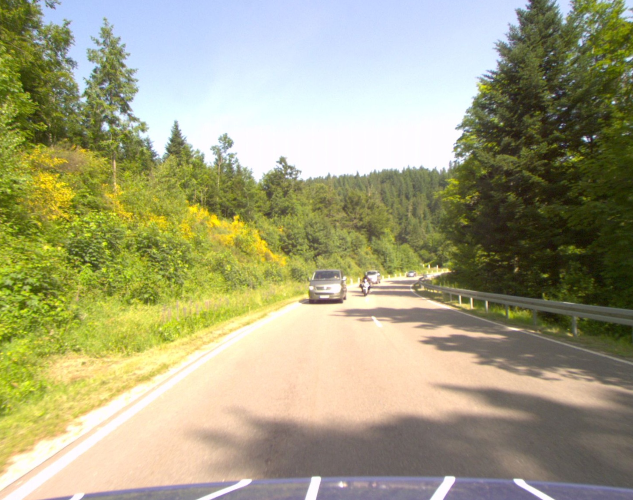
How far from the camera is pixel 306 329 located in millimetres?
12108

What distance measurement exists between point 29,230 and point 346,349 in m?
11.5

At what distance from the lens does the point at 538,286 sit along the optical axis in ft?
72.2

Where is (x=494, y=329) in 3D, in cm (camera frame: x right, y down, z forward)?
(522, 236, 1151)

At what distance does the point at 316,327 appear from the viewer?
12.5 metres

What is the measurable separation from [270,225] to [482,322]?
4831 centimetres

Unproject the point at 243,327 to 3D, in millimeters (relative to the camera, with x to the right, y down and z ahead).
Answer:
(-2398, 2525, 12633)

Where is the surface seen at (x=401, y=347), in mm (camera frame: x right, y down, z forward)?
(1897, 2221, 8793)

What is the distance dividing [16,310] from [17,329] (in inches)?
15.7

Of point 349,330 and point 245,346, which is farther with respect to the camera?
point 349,330

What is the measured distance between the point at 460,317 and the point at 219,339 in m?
9.13

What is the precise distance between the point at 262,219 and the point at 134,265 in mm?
52299

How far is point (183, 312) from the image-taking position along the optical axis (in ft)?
42.8

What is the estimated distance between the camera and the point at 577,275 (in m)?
20.9

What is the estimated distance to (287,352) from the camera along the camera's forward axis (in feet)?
28.2

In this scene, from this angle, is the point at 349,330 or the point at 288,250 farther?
the point at 288,250

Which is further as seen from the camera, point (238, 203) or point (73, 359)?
point (238, 203)

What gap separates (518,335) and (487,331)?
85 centimetres

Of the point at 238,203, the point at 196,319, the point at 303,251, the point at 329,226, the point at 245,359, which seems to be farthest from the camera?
the point at 238,203

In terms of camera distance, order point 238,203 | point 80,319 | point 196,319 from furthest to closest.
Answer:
point 238,203, point 196,319, point 80,319

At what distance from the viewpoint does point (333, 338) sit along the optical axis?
10.4 m

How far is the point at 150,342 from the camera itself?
9.86 metres

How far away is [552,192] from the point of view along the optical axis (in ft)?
76.5
